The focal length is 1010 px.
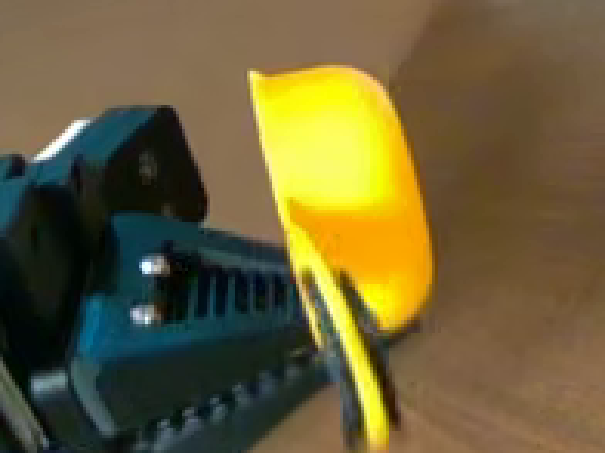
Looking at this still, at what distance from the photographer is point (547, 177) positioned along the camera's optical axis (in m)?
0.617

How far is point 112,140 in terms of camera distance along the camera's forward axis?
0.299 m

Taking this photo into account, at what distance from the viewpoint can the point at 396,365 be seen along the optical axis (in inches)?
25.26

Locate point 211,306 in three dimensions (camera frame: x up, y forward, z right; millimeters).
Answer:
(-20, 250, -22)

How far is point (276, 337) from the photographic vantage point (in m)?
0.230

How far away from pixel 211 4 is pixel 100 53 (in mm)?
113

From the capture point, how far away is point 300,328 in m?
0.232

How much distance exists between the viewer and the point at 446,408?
564 millimetres

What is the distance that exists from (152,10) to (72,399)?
740mm

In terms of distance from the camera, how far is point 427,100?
2.855 feet

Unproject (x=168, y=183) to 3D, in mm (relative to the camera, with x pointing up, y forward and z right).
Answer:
(13, 316, -42)

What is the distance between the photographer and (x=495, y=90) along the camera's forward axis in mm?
758

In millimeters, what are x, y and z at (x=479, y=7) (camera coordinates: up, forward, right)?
(194, 889, 158)

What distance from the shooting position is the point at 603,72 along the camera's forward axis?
0.634m
